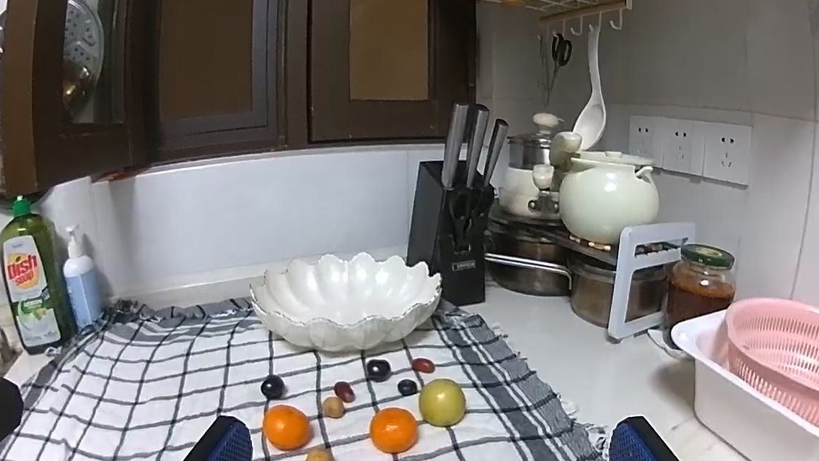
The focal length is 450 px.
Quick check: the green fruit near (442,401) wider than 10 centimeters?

no

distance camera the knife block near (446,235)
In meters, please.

Around 0.699 meters.

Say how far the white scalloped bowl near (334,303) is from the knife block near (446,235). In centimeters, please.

I get 21.4 centimeters.

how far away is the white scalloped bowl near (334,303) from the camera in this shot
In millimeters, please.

Approximately 724 millimeters.

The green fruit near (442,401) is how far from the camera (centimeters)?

Depth: 43.0 centimeters.

